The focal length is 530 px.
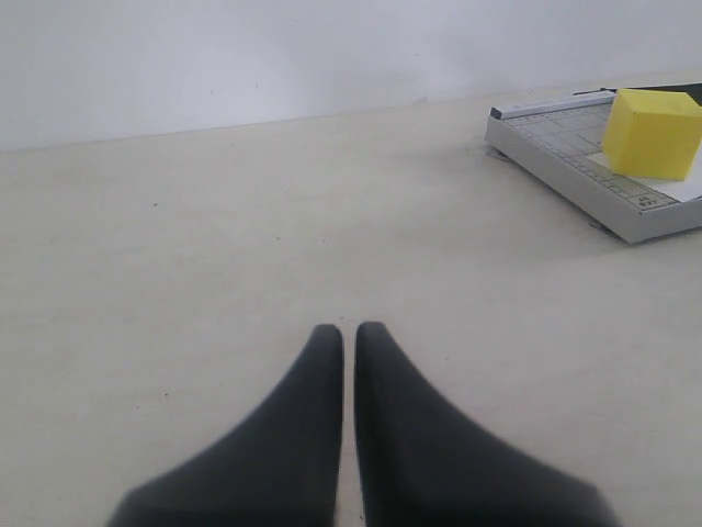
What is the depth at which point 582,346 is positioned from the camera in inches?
14.26

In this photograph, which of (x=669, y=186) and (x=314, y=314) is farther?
(x=669, y=186)

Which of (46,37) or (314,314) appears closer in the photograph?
(314,314)

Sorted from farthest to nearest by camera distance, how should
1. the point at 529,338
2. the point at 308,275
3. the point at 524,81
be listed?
the point at 524,81 → the point at 308,275 → the point at 529,338

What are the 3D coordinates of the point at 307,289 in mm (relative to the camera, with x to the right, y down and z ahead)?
(-28, 38, 407)

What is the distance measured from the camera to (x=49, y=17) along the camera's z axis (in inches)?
21.17

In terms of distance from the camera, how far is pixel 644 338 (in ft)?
1.211

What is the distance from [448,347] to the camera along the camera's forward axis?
359 mm

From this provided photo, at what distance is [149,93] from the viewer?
610 mm

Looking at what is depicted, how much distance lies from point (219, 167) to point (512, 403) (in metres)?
0.383

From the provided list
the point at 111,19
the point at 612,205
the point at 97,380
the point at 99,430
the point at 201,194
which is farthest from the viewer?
the point at 111,19

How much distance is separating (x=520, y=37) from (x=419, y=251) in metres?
0.432

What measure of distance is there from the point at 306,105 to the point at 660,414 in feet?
1.678

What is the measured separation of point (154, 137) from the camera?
62.6 cm

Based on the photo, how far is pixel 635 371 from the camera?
1.134 feet

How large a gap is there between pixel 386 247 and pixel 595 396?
0.193 m

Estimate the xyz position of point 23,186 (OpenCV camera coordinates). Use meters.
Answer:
(-0.317, -0.053, 0.529)

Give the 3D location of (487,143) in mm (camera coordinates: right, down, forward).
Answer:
(166, -111, 610)

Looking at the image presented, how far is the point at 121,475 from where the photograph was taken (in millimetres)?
282

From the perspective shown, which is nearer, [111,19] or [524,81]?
[111,19]

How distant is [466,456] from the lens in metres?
0.071

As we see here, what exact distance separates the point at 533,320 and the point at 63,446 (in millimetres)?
310

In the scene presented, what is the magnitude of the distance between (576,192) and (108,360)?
41.5 cm
